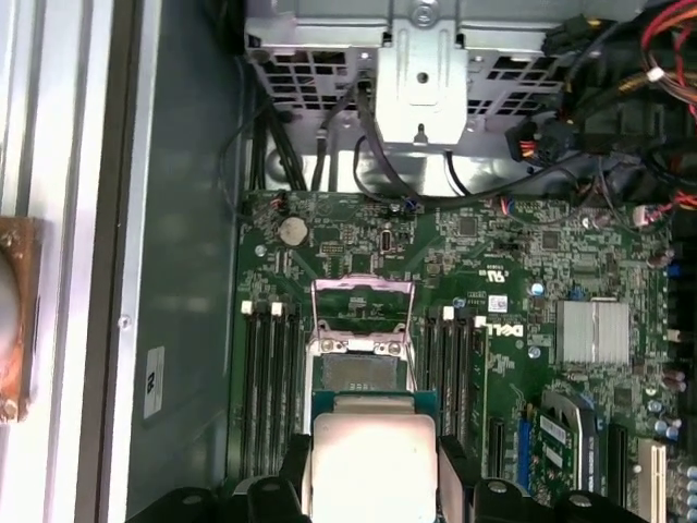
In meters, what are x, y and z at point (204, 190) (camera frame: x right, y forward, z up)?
(-0.083, 0.246, 0.044)

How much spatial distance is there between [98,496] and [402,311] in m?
0.203

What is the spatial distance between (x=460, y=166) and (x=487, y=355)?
0.455 ft

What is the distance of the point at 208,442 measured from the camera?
0.274 meters

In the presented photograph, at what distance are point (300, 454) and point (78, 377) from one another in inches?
11.10

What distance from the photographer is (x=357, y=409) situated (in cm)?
14.8

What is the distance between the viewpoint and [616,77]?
23.0 centimetres

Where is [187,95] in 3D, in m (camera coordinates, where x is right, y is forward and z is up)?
(-0.080, 0.212, 0.085)

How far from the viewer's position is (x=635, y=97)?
0.230 m

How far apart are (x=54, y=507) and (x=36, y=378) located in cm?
9.9

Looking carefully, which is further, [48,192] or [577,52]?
[48,192]

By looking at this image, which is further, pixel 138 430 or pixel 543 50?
pixel 543 50

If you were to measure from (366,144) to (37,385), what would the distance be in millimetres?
315

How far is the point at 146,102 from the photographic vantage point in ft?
0.536

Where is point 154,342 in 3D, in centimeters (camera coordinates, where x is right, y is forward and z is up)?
(-8.8, 19.4, -3.4)

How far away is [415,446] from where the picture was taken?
5.64 inches

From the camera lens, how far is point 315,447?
0.144m

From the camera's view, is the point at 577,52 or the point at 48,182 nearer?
the point at 577,52

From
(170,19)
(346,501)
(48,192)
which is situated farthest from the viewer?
(48,192)

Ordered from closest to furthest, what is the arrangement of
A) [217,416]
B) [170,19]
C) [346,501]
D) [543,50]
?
[346,501] < [170,19] < [543,50] < [217,416]

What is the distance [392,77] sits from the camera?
0.750ft

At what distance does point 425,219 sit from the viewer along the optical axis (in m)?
0.307

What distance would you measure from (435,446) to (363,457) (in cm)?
2.4
